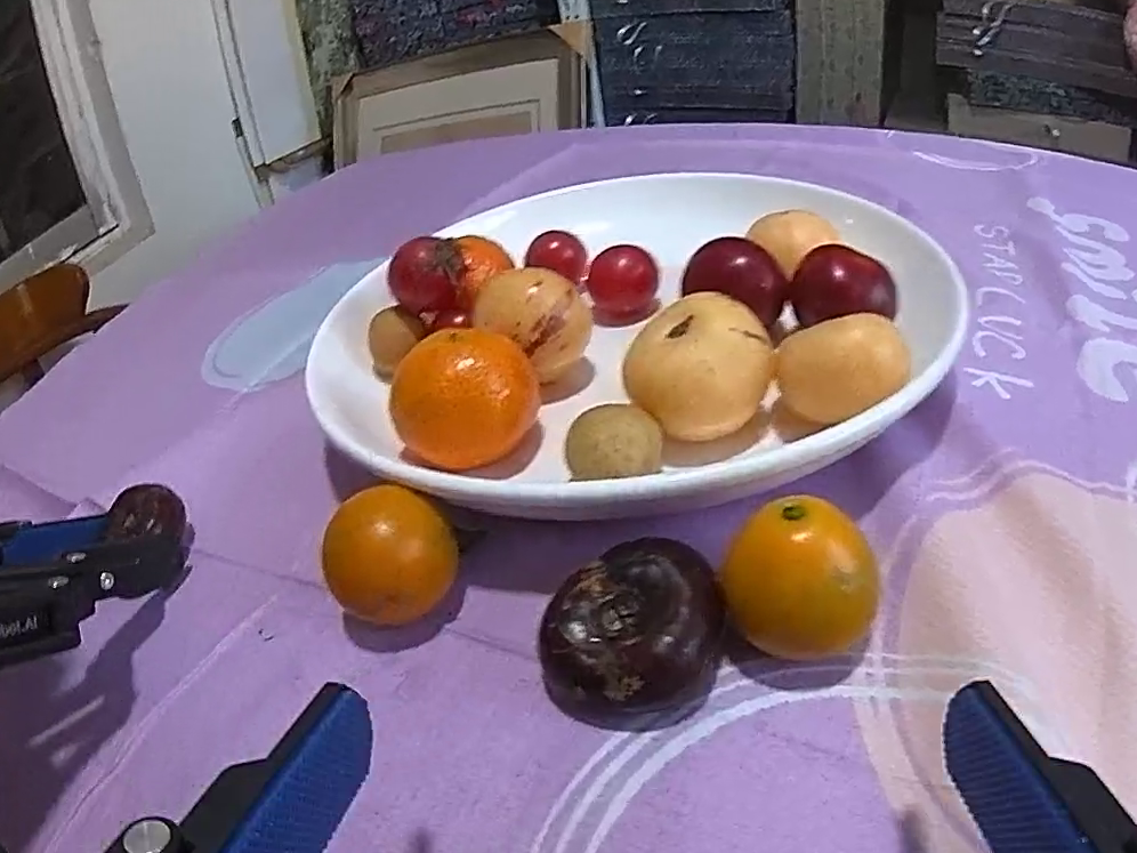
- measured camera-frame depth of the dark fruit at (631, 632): 16 centimeters.
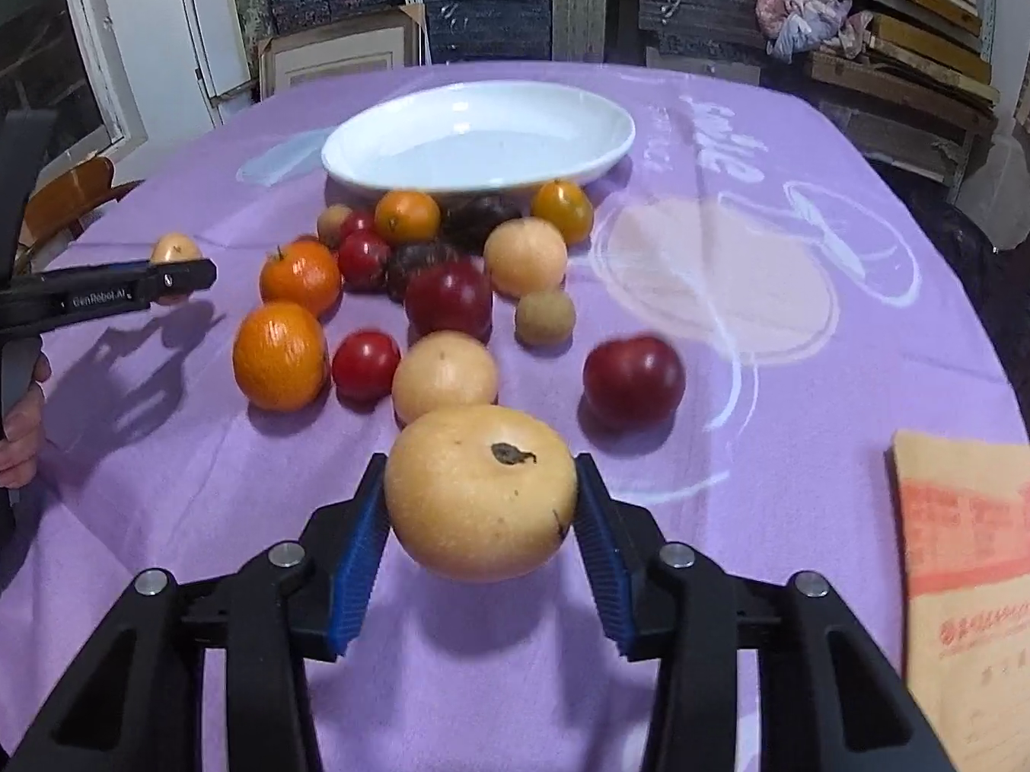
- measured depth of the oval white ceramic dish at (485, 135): 40 centimeters.
